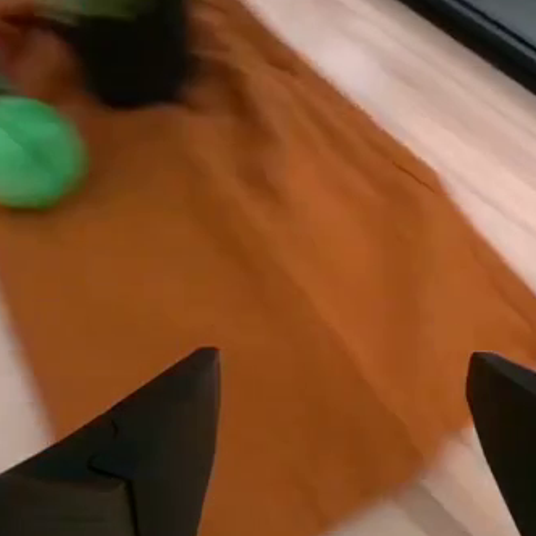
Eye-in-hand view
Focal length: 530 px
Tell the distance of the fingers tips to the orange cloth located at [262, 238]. 15.4 cm.
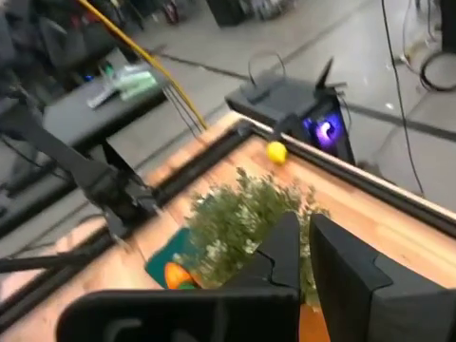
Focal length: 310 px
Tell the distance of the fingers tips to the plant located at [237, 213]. 22.2 cm.
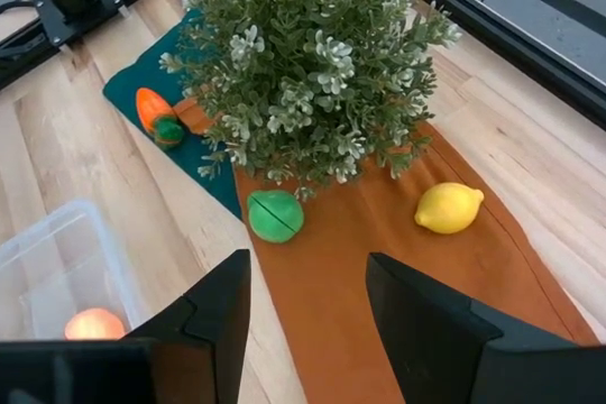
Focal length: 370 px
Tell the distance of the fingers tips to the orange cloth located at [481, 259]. 26.7 cm.
